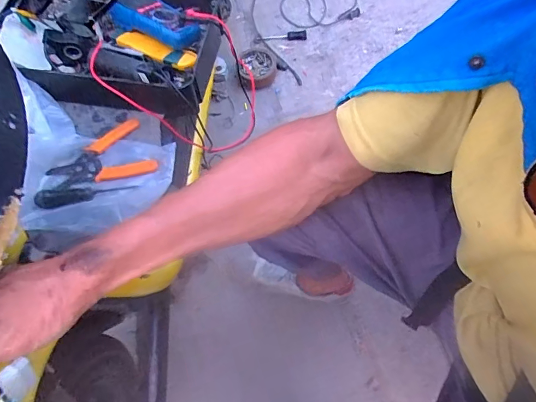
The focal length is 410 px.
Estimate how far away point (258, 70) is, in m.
1.080
